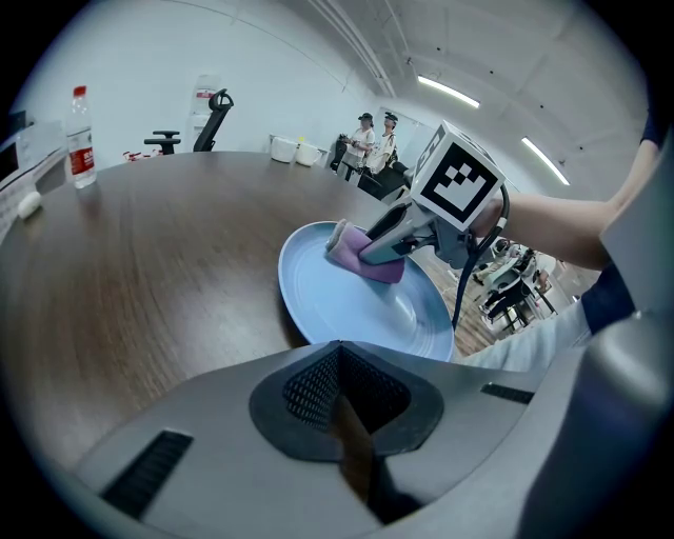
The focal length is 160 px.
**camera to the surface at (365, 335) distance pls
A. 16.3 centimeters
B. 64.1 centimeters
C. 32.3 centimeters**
A

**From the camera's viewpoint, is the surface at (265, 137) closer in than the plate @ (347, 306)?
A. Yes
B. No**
B

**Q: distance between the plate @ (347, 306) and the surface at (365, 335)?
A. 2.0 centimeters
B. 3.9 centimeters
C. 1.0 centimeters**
B

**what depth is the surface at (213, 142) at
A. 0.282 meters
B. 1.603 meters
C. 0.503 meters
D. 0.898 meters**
D

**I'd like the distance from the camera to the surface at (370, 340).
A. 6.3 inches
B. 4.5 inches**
A

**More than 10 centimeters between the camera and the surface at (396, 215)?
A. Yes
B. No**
A

